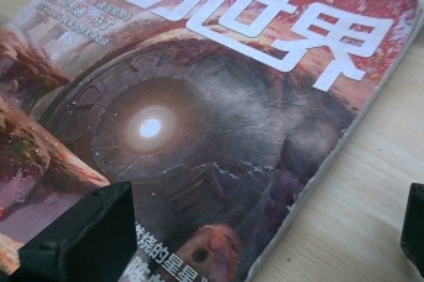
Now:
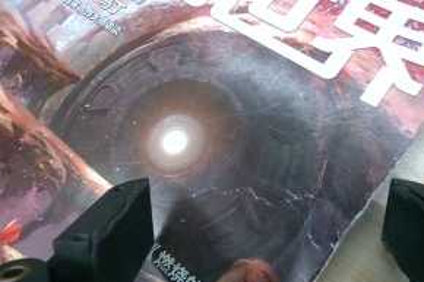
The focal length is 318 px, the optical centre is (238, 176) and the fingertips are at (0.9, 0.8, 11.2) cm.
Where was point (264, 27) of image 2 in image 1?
[231, 34]
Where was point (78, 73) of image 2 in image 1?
[68, 77]
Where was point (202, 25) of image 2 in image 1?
[178, 35]
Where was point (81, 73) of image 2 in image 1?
[71, 77]
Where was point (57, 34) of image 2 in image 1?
[53, 47]
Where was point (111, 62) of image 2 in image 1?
[98, 66]
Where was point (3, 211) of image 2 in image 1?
out of view
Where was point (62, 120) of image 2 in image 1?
[50, 115]
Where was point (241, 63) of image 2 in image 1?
[211, 63]
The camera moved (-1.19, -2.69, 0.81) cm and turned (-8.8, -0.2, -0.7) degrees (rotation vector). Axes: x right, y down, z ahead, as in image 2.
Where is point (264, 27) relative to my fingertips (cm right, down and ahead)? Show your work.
Same point in image 1: (231, 34)
Lens distortion: small
Corrected for the turn = (231, 34) rotated by (8.8, 0.2, 0.7) degrees = (234, -29)
Parallax in y = -29 - 27 = -56 px
Pixels from centre = -29 - 176 = -205 px
Depth = (focal length × move down - pixels from centre × move ahead) / parallax = (318 × (-2.69) - (-205) × 0.81) / (-56) = (-855.42 - (-166.05)) / (-56) = -689.37 / (-56) = 12.3 cm
Right of the camera = (x - centre x) × depth / focal length = (264 - 238) × 12.3 / 318 = 1.0 cm
Down from the camera = (y - centre y) × depth / focal length = (27 - 176) × 12.3 / 318 = -5.8 cm
From the fingertips = (right, down, depth) - fingertips = (1.0, -5.8, 12.3) - (0.9, 0.8, 11.2) = (0.1, -6.6, 1.1) cm
Between the fingers? no
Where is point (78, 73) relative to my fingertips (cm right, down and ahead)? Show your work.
Same point in image 1: (68, 77)
Lens distortion: small
Corrected for the turn = (68, 77) rotated by (8.8, 0.2, 0.7) degrees = (60, 18)
Parallax in y = 18 - 73 = -55 px
Pixels from centre = 18 - 176 = -158 px
Depth = (focal length × move down - pixels from centre × move ahead) / parallax = (318 × (-2.69) - (-158) × 0.81) / (-55) = (-855.42 - (-127.98)) / (-55) = -727.44 / (-55) = 13.2 cm
Right of the camera = (x - centre x) × depth / focal length = (78 - 238) × 13.2 / 318 = -6.6 cm
Down from the camera = (y - centre y) × depth / focal length = (73 - 176) × 13.2 / 318 = -4.3 cm
From the fingertips = (right, down, depth) - fingertips = (-6.6, -4.3, 13.2) - (0.9, 0.8, 11.2) = (-7.5, -5.1, 2.0) cm
Between the fingers? no
